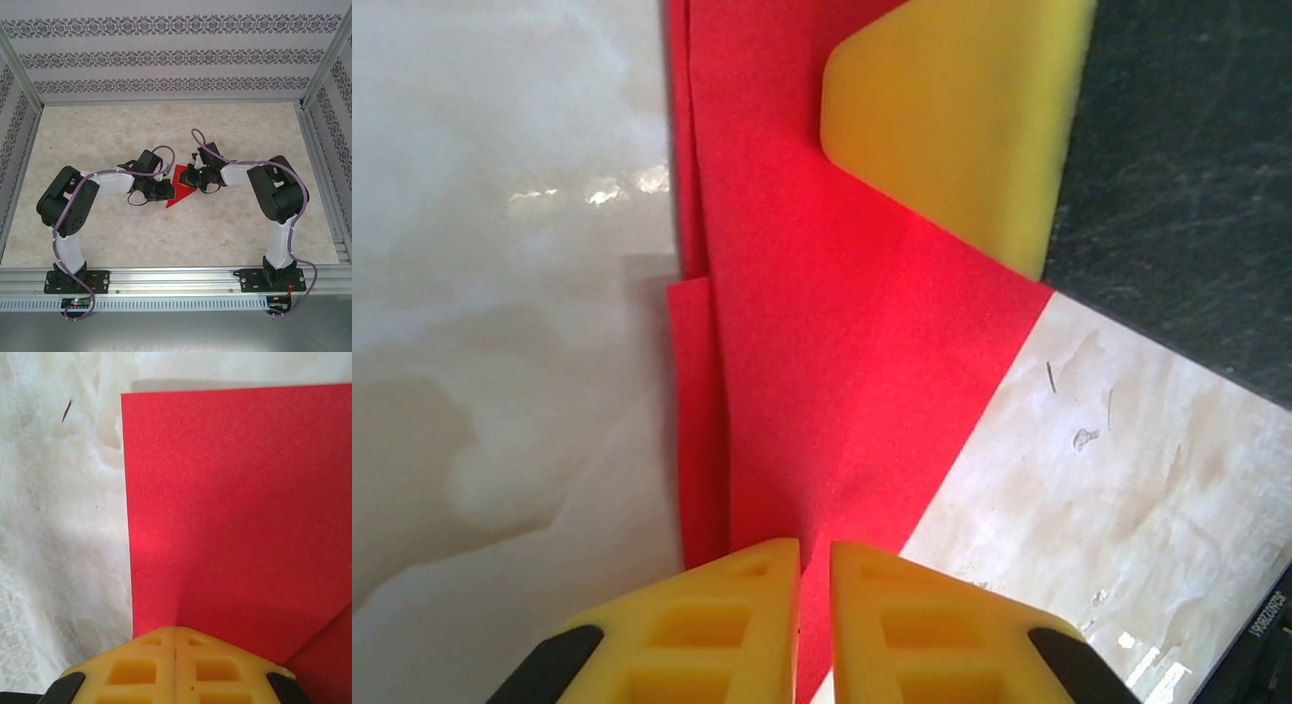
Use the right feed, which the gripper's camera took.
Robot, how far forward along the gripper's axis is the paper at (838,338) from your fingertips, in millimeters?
15 mm
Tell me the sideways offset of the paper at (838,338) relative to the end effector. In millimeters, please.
right 3 mm
